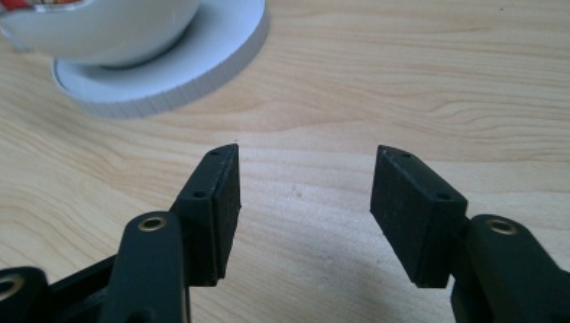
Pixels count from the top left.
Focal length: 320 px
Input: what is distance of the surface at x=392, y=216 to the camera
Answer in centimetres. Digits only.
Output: 9
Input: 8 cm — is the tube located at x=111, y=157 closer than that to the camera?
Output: Not visible
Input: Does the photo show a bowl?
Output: Yep
